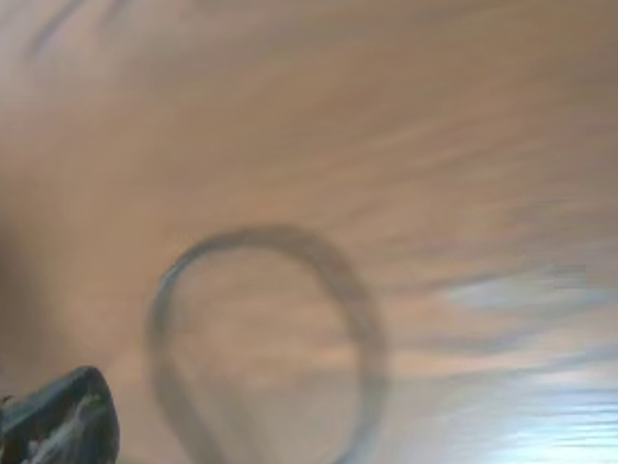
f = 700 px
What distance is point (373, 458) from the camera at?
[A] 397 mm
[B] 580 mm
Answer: A
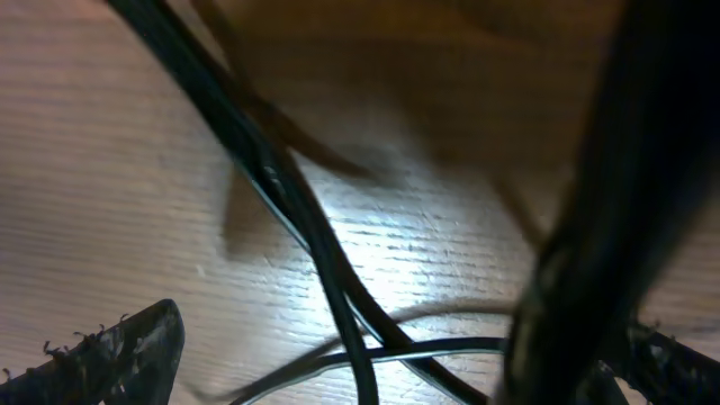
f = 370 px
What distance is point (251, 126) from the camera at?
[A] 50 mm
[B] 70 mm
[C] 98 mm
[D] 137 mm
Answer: C
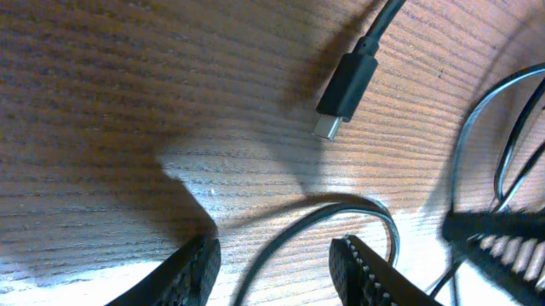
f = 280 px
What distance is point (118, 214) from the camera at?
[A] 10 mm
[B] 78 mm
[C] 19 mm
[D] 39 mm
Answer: B
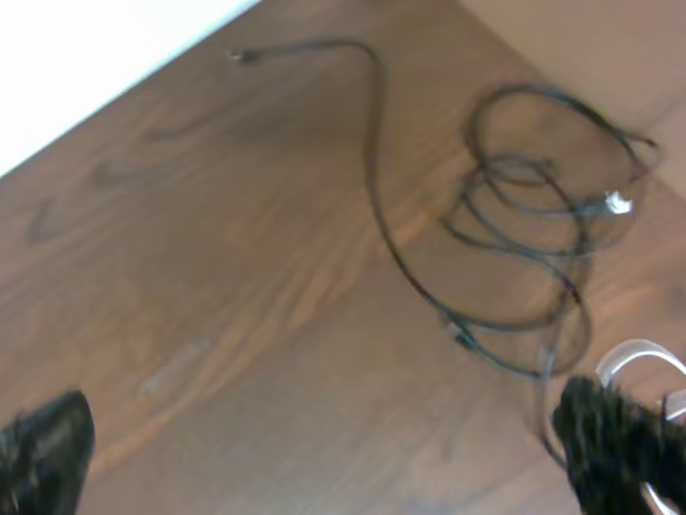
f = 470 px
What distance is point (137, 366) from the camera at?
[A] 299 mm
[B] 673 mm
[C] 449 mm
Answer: C
